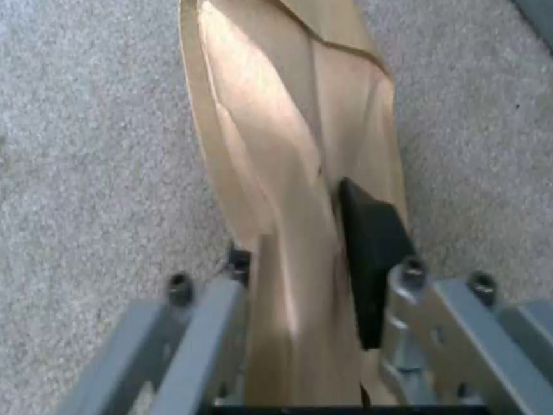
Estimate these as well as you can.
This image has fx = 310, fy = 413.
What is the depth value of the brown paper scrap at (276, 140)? Around 0.123 metres.
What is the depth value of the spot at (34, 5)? Around 0.167 metres.
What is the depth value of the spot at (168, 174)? Around 0.147 metres.
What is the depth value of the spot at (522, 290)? Around 0.132 metres.
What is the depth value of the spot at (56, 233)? Around 0.142 metres.
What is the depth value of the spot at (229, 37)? Around 0.129 metres.
